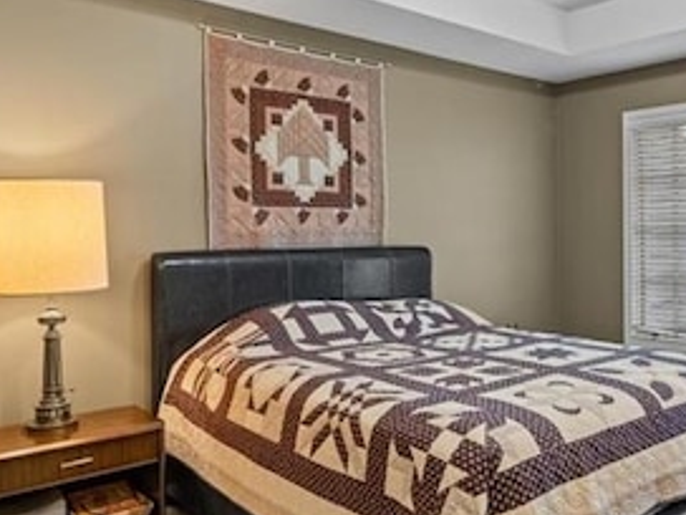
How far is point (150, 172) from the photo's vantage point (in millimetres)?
3876

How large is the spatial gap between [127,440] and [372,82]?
7.93ft

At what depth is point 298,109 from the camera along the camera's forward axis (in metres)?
4.28

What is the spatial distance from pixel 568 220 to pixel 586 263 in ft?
1.19

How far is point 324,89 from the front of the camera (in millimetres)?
4358

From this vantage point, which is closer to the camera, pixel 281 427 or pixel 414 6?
pixel 281 427

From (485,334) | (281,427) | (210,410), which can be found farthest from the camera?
(485,334)

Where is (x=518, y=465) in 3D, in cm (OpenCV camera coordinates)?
(48, 57, 201)

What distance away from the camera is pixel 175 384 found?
144 inches

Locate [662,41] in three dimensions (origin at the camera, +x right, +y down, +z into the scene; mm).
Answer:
(1913, -1307, 4209)

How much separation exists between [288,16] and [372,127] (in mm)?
806

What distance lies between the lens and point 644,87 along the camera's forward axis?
4.87 metres

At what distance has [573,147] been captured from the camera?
5.44m

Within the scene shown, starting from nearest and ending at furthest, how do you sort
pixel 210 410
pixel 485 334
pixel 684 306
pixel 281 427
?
pixel 281 427 → pixel 210 410 → pixel 485 334 → pixel 684 306

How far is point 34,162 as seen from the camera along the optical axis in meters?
3.60

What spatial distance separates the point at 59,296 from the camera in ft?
12.0

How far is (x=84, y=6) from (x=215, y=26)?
60 centimetres

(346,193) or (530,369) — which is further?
(346,193)

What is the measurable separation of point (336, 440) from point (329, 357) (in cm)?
85

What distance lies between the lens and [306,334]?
366cm

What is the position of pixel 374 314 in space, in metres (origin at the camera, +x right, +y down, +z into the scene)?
(0.18, 0.29, 3.94)

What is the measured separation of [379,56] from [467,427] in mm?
3011

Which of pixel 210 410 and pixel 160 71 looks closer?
pixel 210 410
